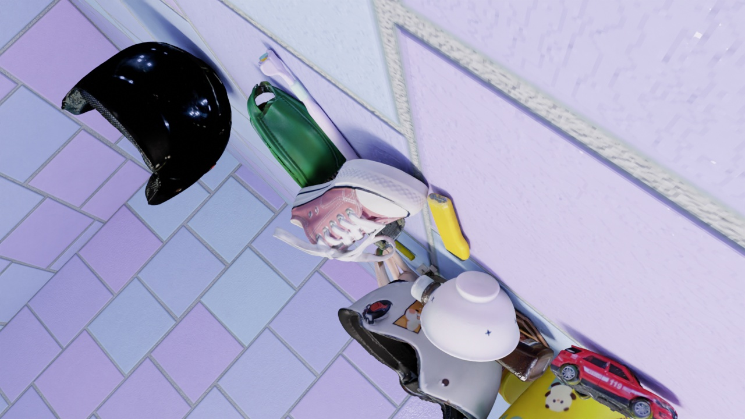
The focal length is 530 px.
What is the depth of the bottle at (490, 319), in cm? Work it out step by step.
Opposite edges: (414, 282), (549, 365)
Physical size across the line of sight ≈ 20.5 cm
Size in the image = √((549 - 414)² + (365 - 282)²) = 158 px
Distance = focal length · physical size / size in the image = 530 · 20.5 / 158 = 68.8 cm
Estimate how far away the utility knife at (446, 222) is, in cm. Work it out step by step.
Opposite edges: (436, 193), (463, 260)
Physical size across the line of sight ≈ 7.4 cm
Size in the image = √((463 - 436)² + (260 - 193)²) = 72 px
Distance = focal length · physical size / size in the image = 530 · 7.4 / 72 = 54.5 cm
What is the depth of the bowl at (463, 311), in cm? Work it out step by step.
Opposite edges: (420, 317), (516, 318)
Physical size across the line of sight ≈ 11.2 cm
Size in the image = √((516 - 420)² + (318 - 317)²) = 96 px
Distance = focal length · physical size / size in the image = 530 · 11.2 / 96 = 61.8 cm
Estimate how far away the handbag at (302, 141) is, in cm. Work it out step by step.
Opposite edges: (254, 86), (328, 181)
Physical size across the line of sight ≈ 14.8 cm
Size in the image = √((328 - 254)² + (181 - 86)²) = 120 px
Distance = focal length · physical size / size in the image = 530 · 14.8 / 120 = 65.4 cm
